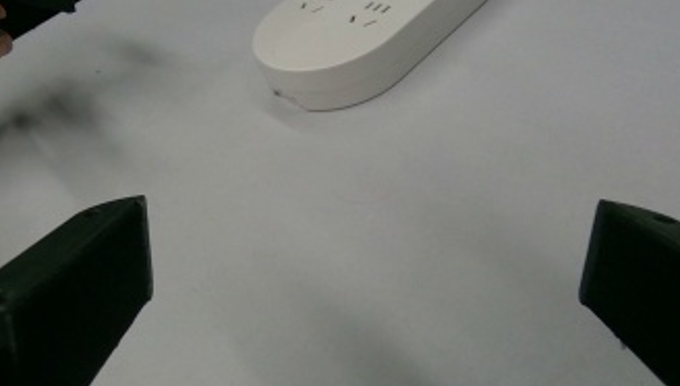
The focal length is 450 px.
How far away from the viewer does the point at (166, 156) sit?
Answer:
27.4 cm
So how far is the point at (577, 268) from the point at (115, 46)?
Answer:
39.9 cm
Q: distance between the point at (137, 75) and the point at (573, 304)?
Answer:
33.2 cm
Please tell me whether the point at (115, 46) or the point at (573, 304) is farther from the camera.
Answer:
The point at (115, 46)
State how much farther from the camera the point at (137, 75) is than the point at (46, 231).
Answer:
8.7 cm
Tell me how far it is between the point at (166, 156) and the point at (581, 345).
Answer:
23.4 cm
